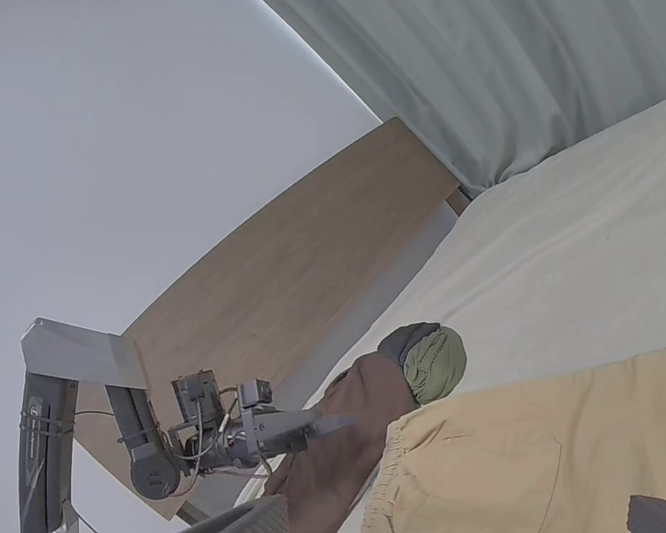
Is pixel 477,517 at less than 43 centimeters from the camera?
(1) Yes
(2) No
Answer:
(1)
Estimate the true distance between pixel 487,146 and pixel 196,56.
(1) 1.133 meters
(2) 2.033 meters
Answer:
(1)
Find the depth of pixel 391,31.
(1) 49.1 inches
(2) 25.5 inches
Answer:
(1)
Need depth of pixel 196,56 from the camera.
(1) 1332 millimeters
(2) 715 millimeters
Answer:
(1)
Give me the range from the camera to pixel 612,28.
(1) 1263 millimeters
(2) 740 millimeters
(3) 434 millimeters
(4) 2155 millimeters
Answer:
(2)
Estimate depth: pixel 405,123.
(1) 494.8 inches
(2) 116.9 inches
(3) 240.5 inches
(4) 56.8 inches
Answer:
(4)
